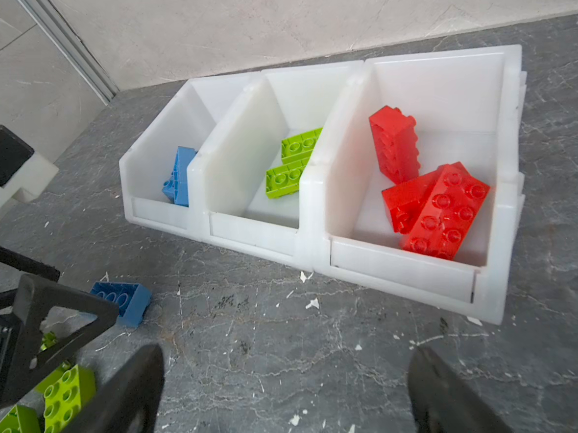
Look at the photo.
Question: Would the lime green brick at (x=67, y=395) have a smaller row number than the blue brick at (x=132, y=295) in an image array where row 0 is the top? Return JSON.
Answer: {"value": "no"}

Question: Which of the blue brick at (x=132, y=295) or the lime green brick at (x=67, y=395) leaves more empty space between itself and the bottom of the image? Return JSON.
Answer: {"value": "the blue brick"}

Question: Suppose the lime green brick at (x=67, y=395) gets bumped rightward in the photo. Does that move it toward the centre? Return JSON.
Answer: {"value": "yes"}

